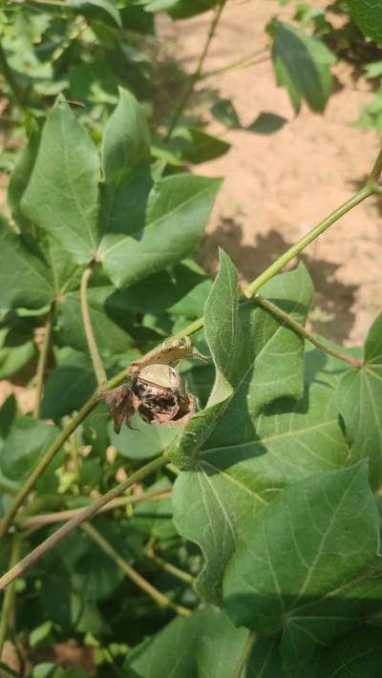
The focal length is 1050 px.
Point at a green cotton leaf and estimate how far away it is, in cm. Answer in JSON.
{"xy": [236, 421], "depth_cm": 44.5}
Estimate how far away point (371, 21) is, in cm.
39.5
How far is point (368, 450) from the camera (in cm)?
46.1
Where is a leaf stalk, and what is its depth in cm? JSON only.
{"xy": [90, 328], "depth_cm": 48.4}
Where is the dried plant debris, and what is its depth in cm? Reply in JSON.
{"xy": [154, 390], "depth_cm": 38.2}
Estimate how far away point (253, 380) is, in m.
0.443
